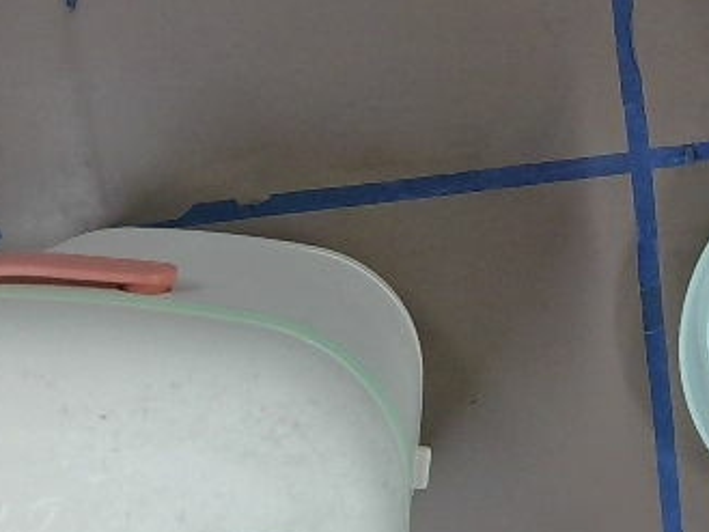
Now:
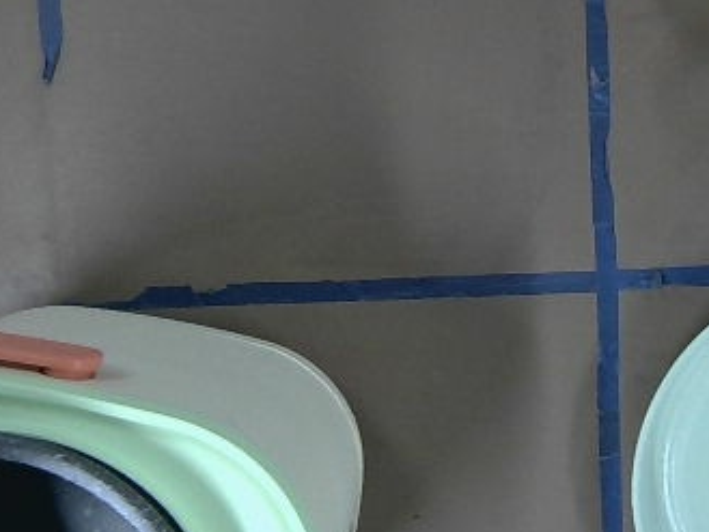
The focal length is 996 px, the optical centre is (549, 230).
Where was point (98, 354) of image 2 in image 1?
[172, 268]
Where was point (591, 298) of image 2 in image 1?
[626, 179]
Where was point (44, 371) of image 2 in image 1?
[123, 288]
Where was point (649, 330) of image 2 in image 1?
[685, 206]
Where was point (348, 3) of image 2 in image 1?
out of view
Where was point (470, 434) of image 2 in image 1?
[520, 319]
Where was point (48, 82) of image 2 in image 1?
[72, 9]
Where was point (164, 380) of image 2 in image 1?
[235, 288]
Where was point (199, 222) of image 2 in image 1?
[237, 136]
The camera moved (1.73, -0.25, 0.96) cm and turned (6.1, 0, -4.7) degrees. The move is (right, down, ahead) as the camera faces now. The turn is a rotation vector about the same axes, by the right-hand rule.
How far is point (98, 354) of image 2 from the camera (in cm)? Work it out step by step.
Match in image 1: (172, 268)
Lens distortion: small
Corrected for the turn = (172, 268) rotated by (-6.1, 0, 4.7) degrees = (163, 343)
Parallax in x = 163 - 98 = 65 px
Pixels from centre = 163 - 549 = -386 px
Depth = (focal length · move right - pixels from centre · move ahead) / parallax = (996 · 1.73 - (-386) · 0.96) / 65 = (1723.08 - (-370.56)) / 65 = 2093.64 / 65 = 32.2 cm
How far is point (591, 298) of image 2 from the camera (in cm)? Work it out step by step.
Match in image 1: (626, 179)
Lens distortion: small
Corrected for the turn = (626, 179) rotated by (-6.1, 0, 4.7) degrees = (626, 292)
Parallax in x = 626 - 591 = 35 px
Pixels from centre = 626 - 549 = 77 px
Depth = (focal length · move right - pixels from centre · move ahead) / parallax = (996 · 1.73 - 77 · 0.96) / 35 = (1723.08 - 73.92) / 35 = 1649.16 / 35 = 47.1 cm
